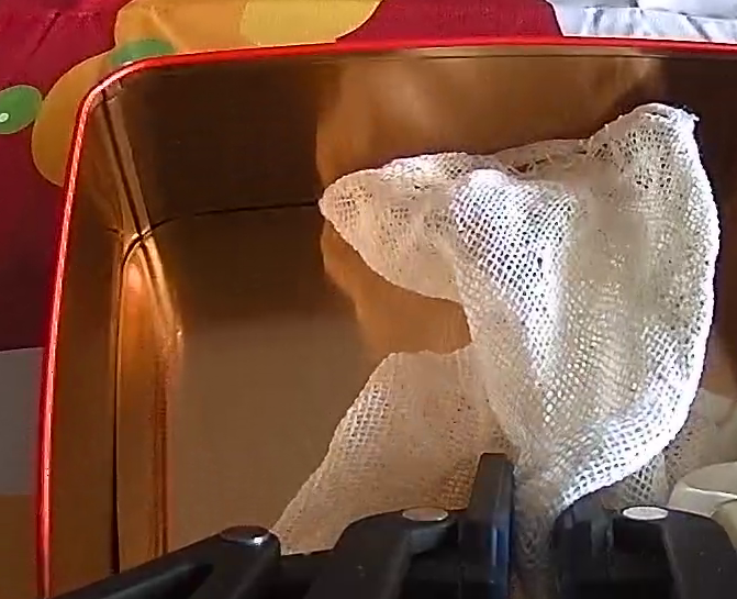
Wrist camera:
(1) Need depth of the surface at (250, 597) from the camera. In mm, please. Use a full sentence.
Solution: The camera sees the surface at (250, 597) at a depth of 86 millimeters.
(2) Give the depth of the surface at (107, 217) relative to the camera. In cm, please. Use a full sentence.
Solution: From the viewpoint of this photo, the surface at (107, 217) is 17.9 centimeters away.
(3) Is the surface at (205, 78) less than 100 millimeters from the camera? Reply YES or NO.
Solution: NO.
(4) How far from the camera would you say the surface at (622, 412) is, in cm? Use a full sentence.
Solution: The depth of the surface at (622, 412) is 13.0 centimeters.
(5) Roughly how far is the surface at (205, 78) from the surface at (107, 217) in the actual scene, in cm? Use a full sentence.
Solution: A straight line from the surface at (205, 78) to the surface at (107, 217) would be 3.8 centimeters long.
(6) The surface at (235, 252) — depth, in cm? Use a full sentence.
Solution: From the viewpoint of this photo, the surface at (235, 252) is 20.7 centimeters away.
